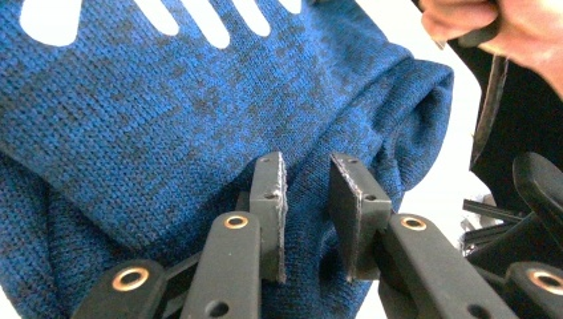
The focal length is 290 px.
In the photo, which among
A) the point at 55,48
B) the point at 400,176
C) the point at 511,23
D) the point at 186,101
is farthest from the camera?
the point at 511,23

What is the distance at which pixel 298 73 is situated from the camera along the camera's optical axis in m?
0.149

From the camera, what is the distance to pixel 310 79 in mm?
153

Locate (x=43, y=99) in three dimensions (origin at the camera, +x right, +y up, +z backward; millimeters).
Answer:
(-69, 17, -83)

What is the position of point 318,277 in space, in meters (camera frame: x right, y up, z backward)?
(0.013, -0.040, -0.098)

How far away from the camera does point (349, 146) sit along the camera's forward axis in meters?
0.146

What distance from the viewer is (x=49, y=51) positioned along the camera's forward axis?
0.085 m

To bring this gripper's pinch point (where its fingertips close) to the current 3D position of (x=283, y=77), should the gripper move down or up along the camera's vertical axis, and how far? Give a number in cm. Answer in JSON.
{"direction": "up", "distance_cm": 4.7}

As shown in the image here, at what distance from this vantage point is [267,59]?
0.141 m

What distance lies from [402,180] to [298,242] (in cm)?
9.3

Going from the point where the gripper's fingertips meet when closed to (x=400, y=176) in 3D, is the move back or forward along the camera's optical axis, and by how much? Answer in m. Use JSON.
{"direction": "forward", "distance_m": 0.052}

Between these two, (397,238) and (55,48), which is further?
(55,48)

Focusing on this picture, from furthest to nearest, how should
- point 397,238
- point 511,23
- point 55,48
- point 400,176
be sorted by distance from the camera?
point 511,23 → point 400,176 → point 55,48 → point 397,238

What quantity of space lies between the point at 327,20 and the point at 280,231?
16.2cm

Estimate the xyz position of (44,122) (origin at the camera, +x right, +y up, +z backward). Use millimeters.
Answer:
(-68, 10, -83)

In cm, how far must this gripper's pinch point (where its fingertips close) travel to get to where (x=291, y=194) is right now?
1.0

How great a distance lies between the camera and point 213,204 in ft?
0.304

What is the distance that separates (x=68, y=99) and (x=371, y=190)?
93 mm

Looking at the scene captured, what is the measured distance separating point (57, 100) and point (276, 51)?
9.5cm

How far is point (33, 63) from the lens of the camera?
8.2 cm

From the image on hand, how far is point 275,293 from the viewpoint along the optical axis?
3.48 inches

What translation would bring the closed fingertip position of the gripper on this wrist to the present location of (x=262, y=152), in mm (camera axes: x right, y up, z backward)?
(-18, 9, -3)

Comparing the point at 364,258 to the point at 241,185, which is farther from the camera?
the point at 241,185

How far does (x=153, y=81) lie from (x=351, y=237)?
8.5 centimetres

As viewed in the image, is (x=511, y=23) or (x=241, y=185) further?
(x=511, y=23)

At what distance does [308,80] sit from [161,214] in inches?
3.88

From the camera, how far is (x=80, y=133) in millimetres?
87
